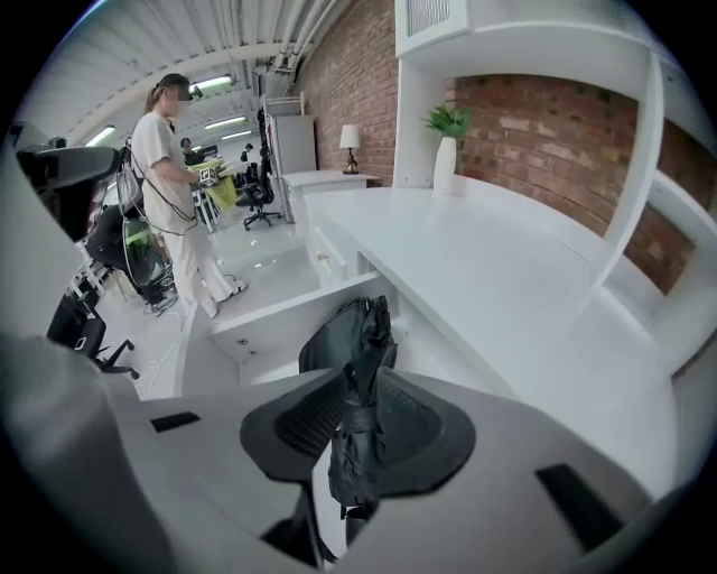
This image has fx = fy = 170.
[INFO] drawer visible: yes
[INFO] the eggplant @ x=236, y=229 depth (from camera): eggplant not found
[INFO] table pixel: x=481, y=269
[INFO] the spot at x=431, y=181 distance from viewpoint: 69.0 centimetres
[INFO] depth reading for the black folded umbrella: 17.5 centimetres
